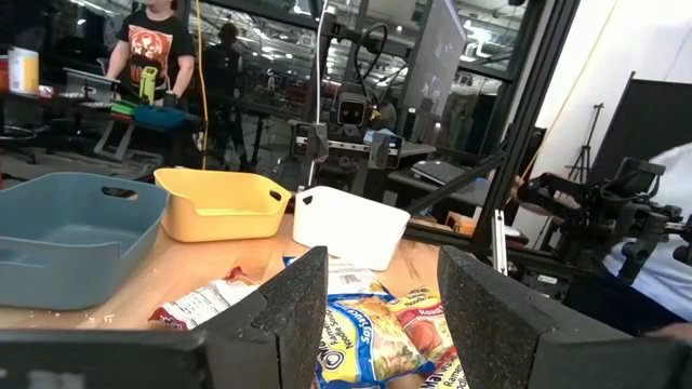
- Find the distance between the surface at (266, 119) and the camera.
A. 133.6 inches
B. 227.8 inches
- A
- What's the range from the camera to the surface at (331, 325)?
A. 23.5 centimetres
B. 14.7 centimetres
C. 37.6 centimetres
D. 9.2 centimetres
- C
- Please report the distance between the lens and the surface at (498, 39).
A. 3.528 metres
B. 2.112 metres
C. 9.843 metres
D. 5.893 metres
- A
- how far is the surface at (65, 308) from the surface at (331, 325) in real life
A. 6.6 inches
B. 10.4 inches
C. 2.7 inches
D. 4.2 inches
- B
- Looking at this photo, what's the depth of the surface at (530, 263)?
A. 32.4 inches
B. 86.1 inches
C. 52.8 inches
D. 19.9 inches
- A
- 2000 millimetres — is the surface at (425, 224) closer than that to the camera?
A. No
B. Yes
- B
